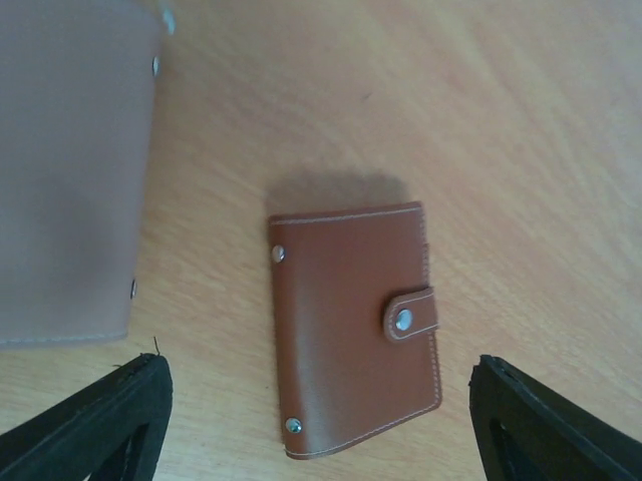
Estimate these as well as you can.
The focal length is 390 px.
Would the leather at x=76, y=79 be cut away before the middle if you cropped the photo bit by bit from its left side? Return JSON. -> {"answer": "yes"}
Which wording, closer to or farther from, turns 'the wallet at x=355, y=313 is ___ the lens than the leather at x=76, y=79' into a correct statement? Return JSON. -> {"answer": "farther from"}
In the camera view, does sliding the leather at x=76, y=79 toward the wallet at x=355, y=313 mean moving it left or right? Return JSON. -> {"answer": "right"}
